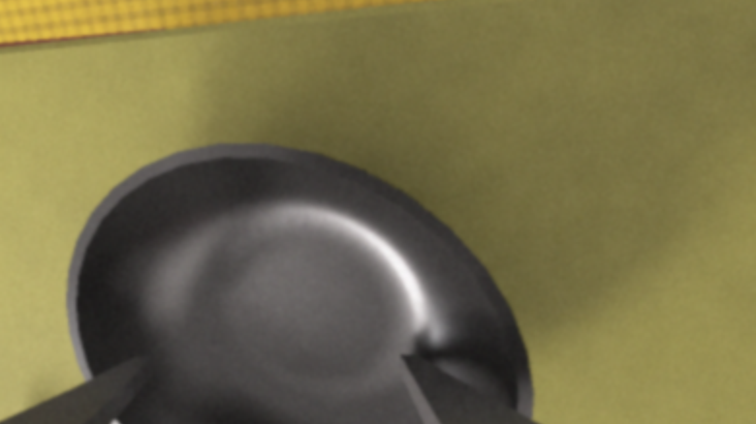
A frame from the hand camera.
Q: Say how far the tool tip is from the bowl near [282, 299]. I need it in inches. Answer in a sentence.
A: The gap from the gripper tips to the bowl near [282, 299] is around 0.7in.
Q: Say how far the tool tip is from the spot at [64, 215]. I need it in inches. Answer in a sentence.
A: The gap from the gripper tips to the spot at [64, 215] is around 3.4in.
